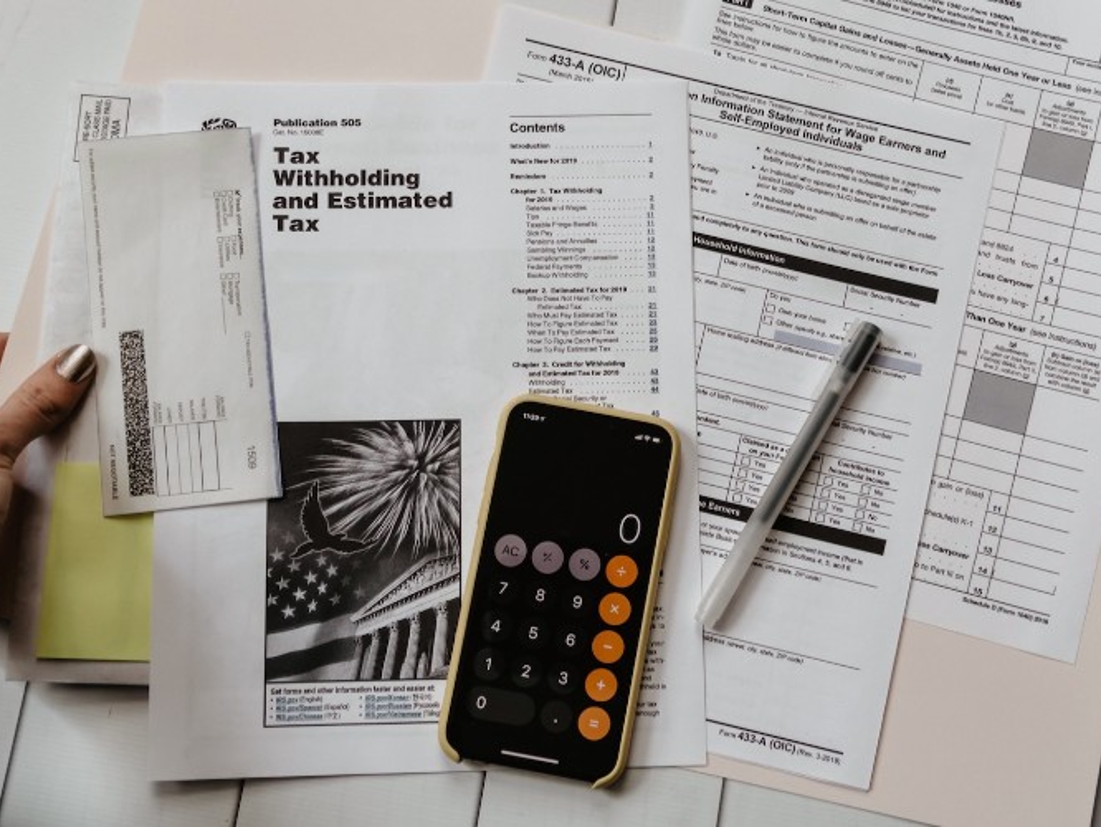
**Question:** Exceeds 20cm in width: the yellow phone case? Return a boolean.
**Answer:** False

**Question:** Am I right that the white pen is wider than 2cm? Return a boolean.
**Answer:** False

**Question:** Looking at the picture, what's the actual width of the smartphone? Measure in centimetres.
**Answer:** 7.3cm.

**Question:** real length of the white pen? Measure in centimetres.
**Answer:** 13.8cm.

